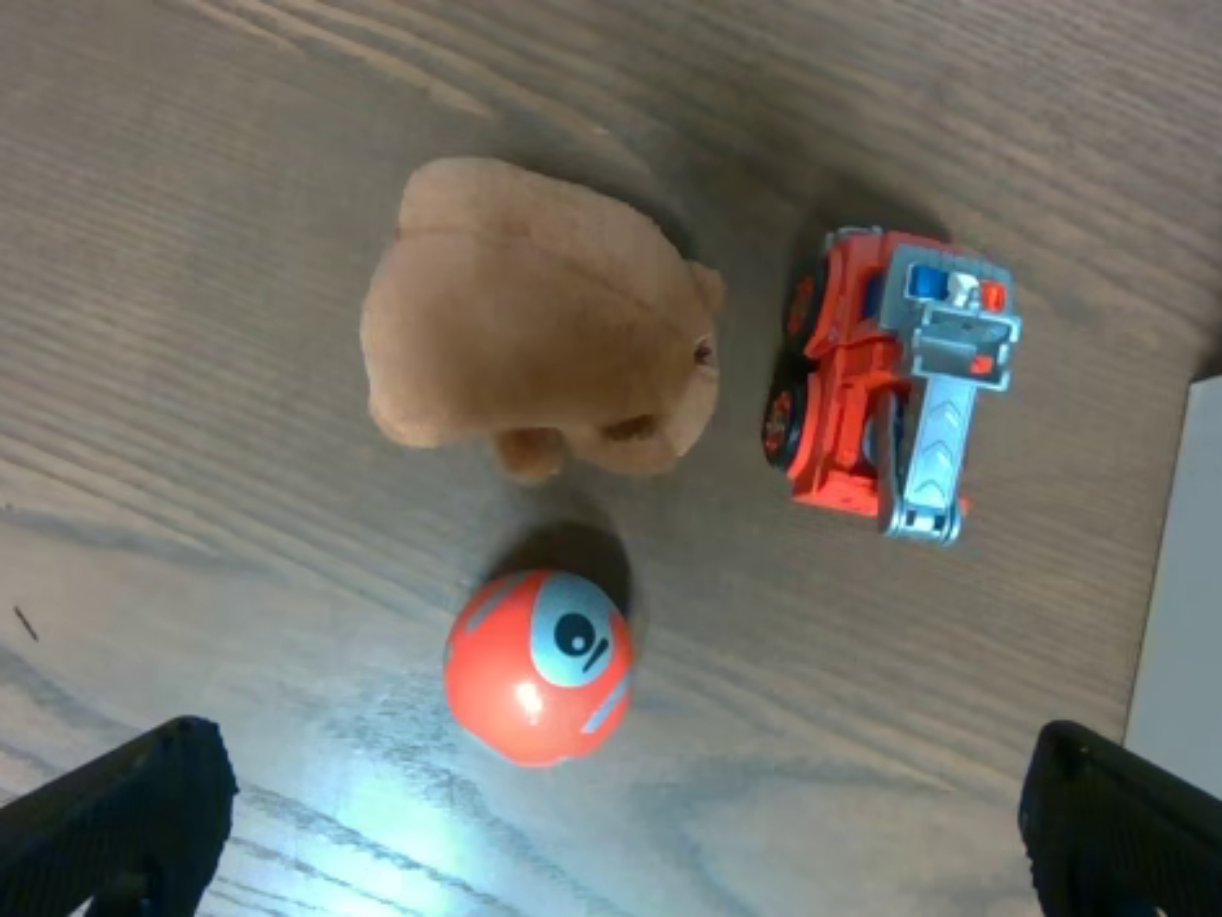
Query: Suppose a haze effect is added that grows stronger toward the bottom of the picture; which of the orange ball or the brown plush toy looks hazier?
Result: the orange ball
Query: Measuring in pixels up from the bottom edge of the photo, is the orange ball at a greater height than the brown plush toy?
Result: no
